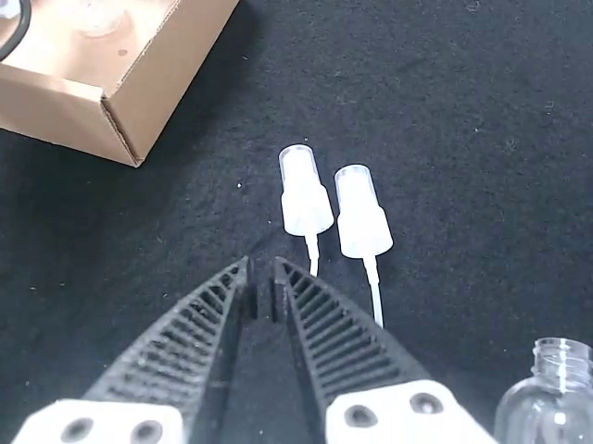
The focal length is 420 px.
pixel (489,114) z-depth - 235 millimeters.
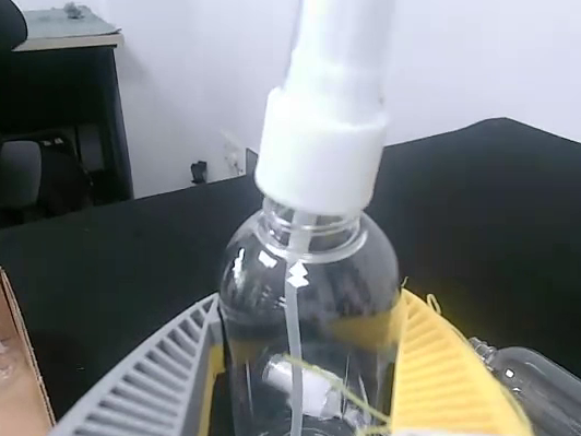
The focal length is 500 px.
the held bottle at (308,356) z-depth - 104 millimeters.
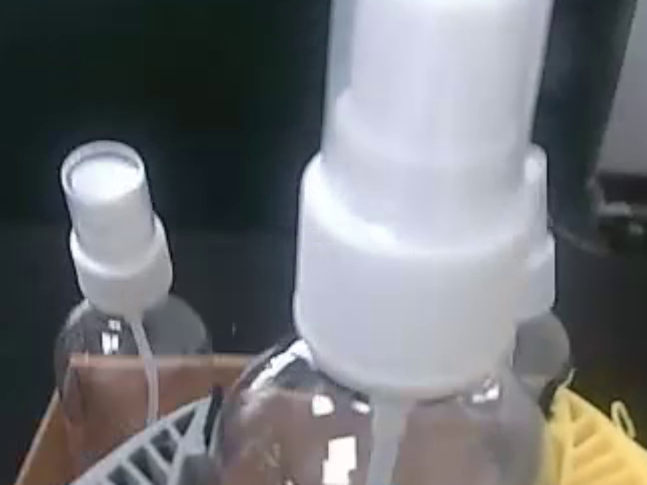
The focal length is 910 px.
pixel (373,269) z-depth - 87 millimeters.
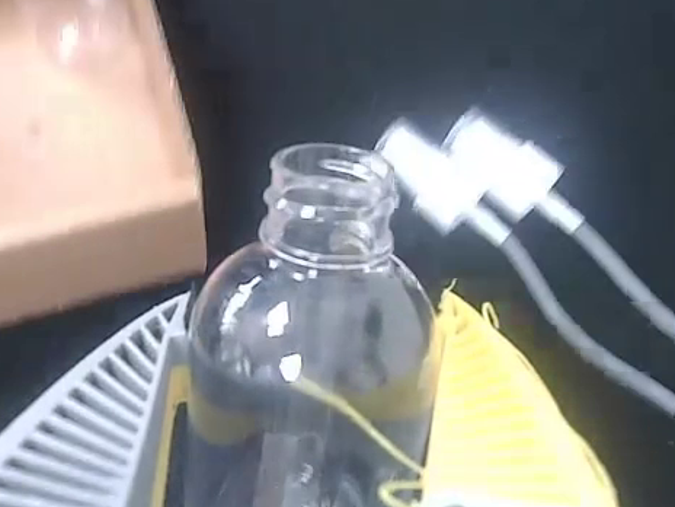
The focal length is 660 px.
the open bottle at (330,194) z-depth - 103 millimeters.
